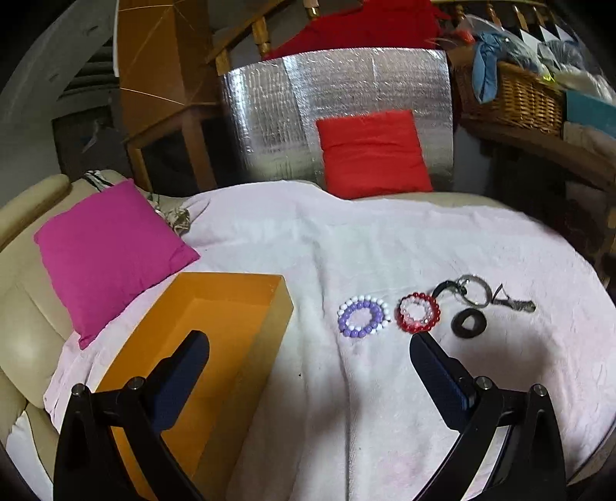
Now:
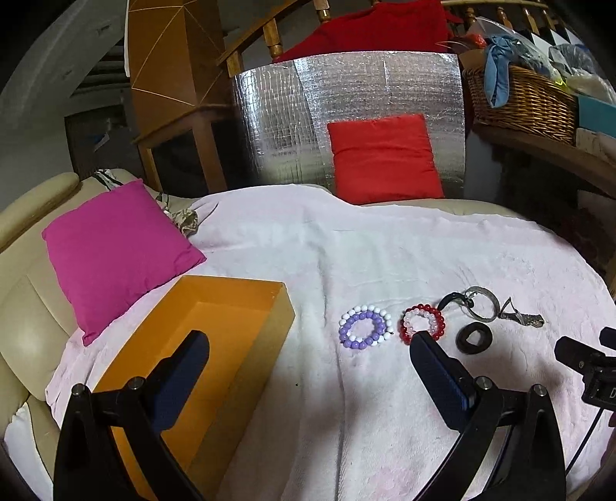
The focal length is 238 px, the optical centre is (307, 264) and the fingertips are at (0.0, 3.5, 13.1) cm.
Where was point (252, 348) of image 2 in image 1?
[253, 344]
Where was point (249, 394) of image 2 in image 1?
[250, 392]
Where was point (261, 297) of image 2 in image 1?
[259, 291]
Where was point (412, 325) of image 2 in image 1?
[409, 312]
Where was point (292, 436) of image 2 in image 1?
[298, 427]
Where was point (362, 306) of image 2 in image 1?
[359, 296]
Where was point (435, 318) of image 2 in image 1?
[430, 306]
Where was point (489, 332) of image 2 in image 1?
[483, 317]
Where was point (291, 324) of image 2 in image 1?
[290, 316]
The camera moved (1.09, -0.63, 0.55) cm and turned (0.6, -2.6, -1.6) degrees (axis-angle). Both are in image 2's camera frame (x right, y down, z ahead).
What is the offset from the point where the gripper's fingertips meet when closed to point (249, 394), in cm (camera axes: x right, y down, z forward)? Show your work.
In image 1: (250, 392)
Lens distortion: too large to triangulate
Depth by eye ≈ 21.6 cm
Right of the camera ≈ -6.1 cm
Down from the camera ≈ 13.6 cm
From the fingertips = (right, down, depth) - fingertips = (-6.1, 13.6, 21.6) - (0.0, 3.5, 13.1) = (-6.1, 10.1, 8.5) cm
Between the fingers? no
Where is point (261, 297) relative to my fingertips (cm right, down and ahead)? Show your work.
In image 1: (259, 291)
Lens distortion: small
Without the rotation = (259, 291) rotated by (-0.6, 2.6, 1.6) degrees = (269, 292)
Disparity in x = 269 - 261 = 8 px, too small to triangulate
Depth by eye ≈ 32.9 cm
Right of the camera ≈ -6.6 cm
Down from the camera ≈ 4.6 cm
From the fingertips = (right, down, depth) - fingertips = (-6.6, 4.6, 32.9) - (0.0, 3.5, 13.1) = (-6.6, 1.1, 19.8) cm
Between the fingers? no
